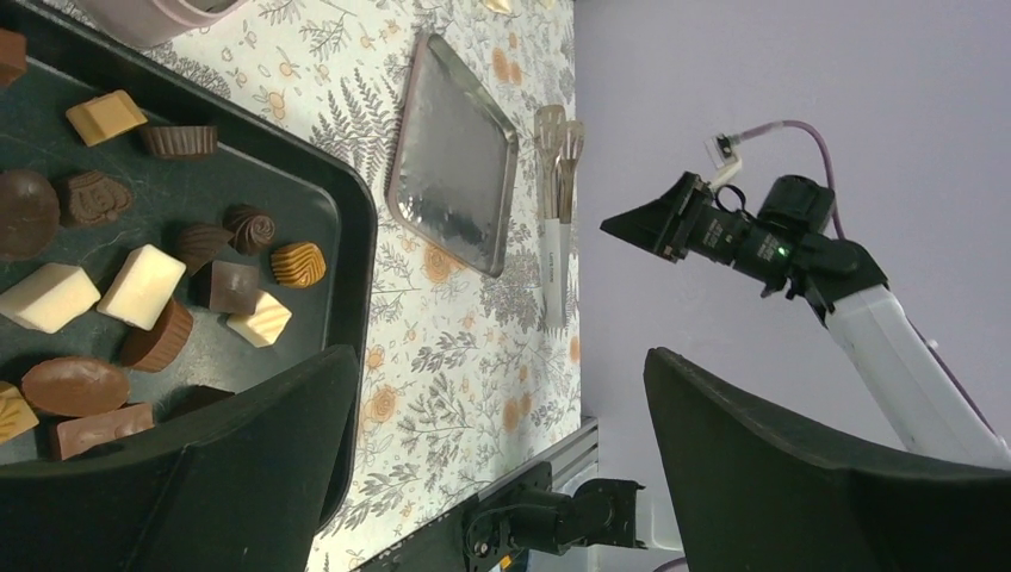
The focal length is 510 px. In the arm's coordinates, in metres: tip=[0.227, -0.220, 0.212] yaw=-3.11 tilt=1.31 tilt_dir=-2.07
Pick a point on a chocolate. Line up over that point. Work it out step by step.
Chocolate: at (30, 203)
Spot straight below the gripper: (152, 351)
Error right in the image ≈ -0.047 m
Error up in the image ≈ 0.060 m
Image right, in the arm's axes = (cos(yaw), sin(yaw)) = (cos(-3.11), sin(-3.11)) = (-1.000, -0.032)
Image up, in the arm's axes = (-sin(yaw), cos(yaw)) = (0.032, -1.000)
Move = error right × image right + error up × image up = -0.047 × (-1.000, -0.032) + 0.060 × (0.032, -1.000) = (0.049, -0.058) m
Target = tip + move = (0.227, -0.220) + (0.049, -0.058) = (0.276, -0.278) m
Distance to move = √(0.049² + (-0.058)²) = 0.076 m
Lined up before moving (within 0.02 m)? 0.076 ≥ 0.02, so no
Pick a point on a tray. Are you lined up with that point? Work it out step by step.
Tray: at (268, 172)
Spot straight below the gripper: (152, 351)
Error right in the image ≈ 0.070 m
Error up in the image ≈ 0.111 m
Image right, in the arm's axes = (cos(yaw), sin(yaw)) = (cos(-3.11), sin(-3.11)) = (-1.000, -0.032)
Image up, in the arm's axes = (-sin(yaw), cos(yaw)) = (0.032, -1.000)
Move = error right × image right + error up × image up = 0.070 × (-1.000, -0.032) + 0.111 × (0.032, -1.000) = (-0.066, -0.113) m
Target = tip + move = (0.227, -0.220) + (-0.066, -0.113) = (0.161, -0.333) m
Distance to move = √((-0.066)² + (-0.113)²) = 0.131 m
Lined up (within 0.02 m)? 0.131 ≥ 0.02, so no
